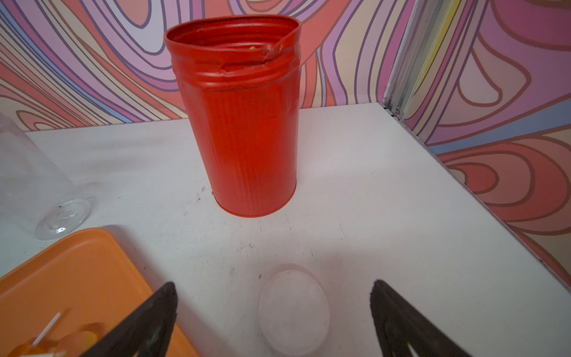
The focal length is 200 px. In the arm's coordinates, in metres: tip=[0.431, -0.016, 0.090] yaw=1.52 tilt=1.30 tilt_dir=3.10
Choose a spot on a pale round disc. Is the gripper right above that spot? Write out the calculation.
Pale round disc: pixel (293, 311)
Where the gripper would land: (278, 332)
Gap right in the image ≈ 0.011 m
Gap up in the image ≈ 0.012 m
Image right, in the arm's axes = (cos(yaw), sin(yaw)) = (cos(1.52), sin(1.52)) = (0.051, 0.999)
Image up, in the arm's axes = (-sin(yaw), cos(yaw)) = (-0.999, 0.051)
Move = gap right · image right + gap up · image up = 0.011 · (0.051, 0.999) + 0.012 · (-0.999, 0.051) = (-0.011, 0.012) m
Goal = tip + move = (0.431, -0.016) + (-0.011, 0.012) = (0.420, -0.004) m
Length of the move = √((-0.011)² + 0.012²) = 0.016 m
Lined up (within 0.02 m)? 0.016 < 0.02, so yes
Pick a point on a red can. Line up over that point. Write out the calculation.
Red can: pixel (247, 139)
Where the gripper would land: (278, 332)
Gap right in the image ≈ -0.024 m
Gap up in the image ≈ 0.100 m
Image right, in the arm's axes = (cos(yaw), sin(yaw)) = (cos(1.52), sin(1.52)) = (0.051, 0.999)
Image up, in the arm's axes = (-sin(yaw), cos(yaw)) = (-0.999, 0.051)
Move = gap right · image right + gap up · image up = -0.024 · (0.051, 0.999) + 0.100 · (-0.999, 0.051) = (-0.101, -0.019) m
Goal = tip + move = (0.431, -0.016) + (-0.101, -0.019) = (0.330, -0.035) m
Length of the move = √((-0.101)² + (-0.019)²) = 0.103 m
Lined up already (within 0.02 m)? 0.103 ≥ 0.02, so no
